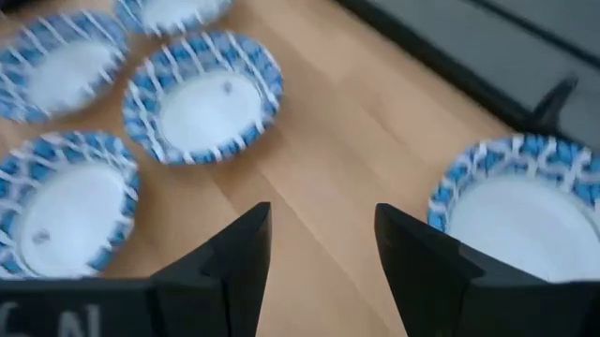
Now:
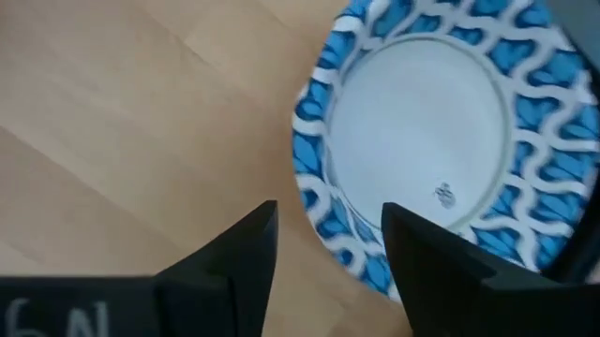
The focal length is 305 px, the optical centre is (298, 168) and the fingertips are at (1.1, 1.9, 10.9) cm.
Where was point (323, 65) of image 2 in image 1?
[449, 175]
